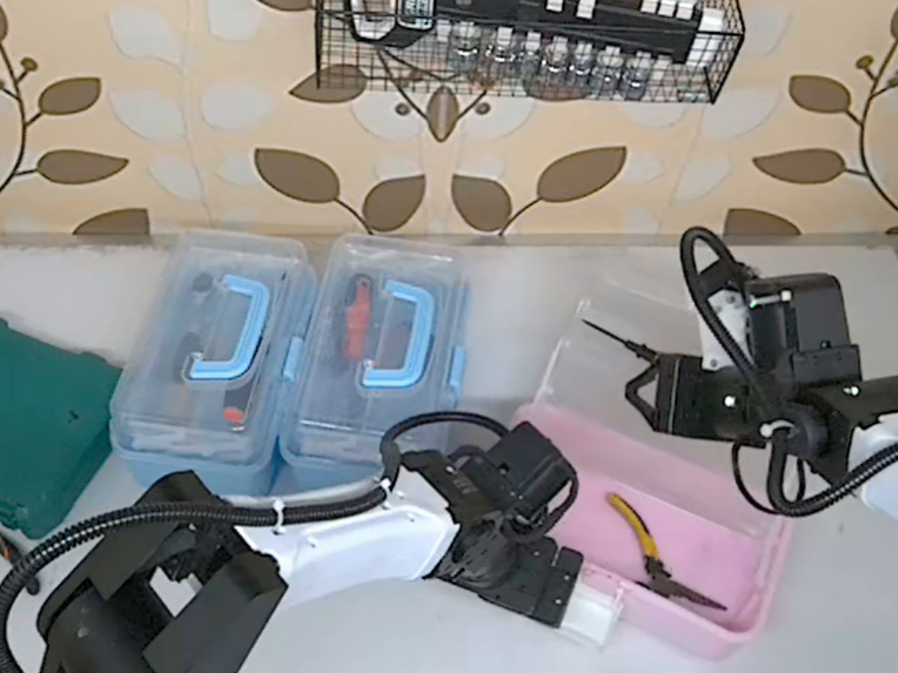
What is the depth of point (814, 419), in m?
0.66
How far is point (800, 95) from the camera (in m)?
1.10
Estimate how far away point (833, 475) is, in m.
0.65
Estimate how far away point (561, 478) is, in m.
0.76
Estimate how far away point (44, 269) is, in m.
1.22
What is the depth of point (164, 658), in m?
0.51
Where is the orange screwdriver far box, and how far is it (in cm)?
(356, 317), 105.8 cm
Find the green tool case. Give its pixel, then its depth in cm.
(14, 423), 100.4 cm
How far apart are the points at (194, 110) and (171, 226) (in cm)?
17.4
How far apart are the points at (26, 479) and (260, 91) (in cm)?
47.3
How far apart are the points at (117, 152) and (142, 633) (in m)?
0.76
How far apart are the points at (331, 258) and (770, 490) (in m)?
0.55
